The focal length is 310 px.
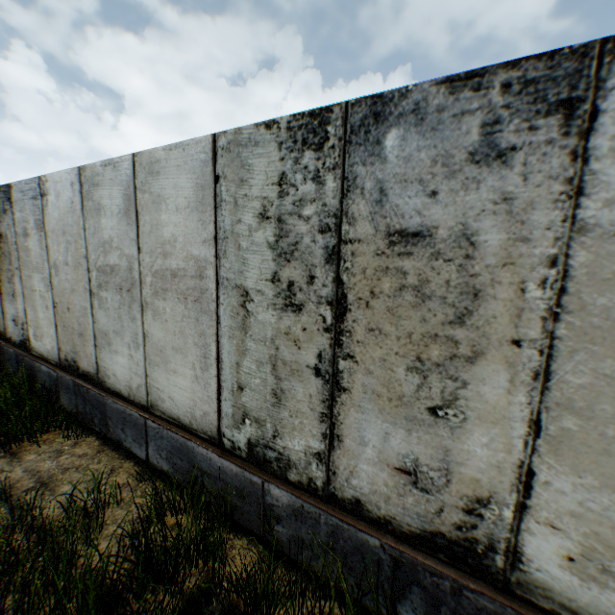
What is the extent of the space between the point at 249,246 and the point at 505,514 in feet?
8.25

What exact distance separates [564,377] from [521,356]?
0.68ft

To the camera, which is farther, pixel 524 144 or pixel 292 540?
pixel 292 540

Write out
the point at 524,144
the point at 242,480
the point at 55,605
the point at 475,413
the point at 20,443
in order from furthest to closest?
1. the point at 20,443
2. the point at 242,480
3. the point at 55,605
4. the point at 475,413
5. the point at 524,144

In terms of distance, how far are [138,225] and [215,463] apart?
266 cm

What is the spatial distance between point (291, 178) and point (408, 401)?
5.83 feet

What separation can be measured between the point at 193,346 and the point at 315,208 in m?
1.89

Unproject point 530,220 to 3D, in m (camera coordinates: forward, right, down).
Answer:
(1.57, 1.14, -0.44)

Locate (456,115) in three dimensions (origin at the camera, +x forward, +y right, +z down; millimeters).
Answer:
(1682, 817, -1048)

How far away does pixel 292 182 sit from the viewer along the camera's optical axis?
2.28 m

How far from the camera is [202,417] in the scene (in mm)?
3209

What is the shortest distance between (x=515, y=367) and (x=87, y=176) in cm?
479

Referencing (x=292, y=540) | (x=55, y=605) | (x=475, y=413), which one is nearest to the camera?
(x=475, y=413)

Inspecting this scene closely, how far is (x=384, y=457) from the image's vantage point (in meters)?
2.17

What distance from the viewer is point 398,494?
2.15 m

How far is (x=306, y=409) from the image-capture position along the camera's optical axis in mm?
2484

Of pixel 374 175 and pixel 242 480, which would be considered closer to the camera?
pixel 374 175

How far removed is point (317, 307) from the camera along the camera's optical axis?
2.30 meters

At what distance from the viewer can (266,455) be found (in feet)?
9.14

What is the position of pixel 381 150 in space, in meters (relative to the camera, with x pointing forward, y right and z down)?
(1.91, 0.46, -0.98)

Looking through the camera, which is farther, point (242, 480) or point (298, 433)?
point (242, 480)

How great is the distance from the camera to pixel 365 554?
2.32 metres

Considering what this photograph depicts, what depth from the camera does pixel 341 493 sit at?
2406mm
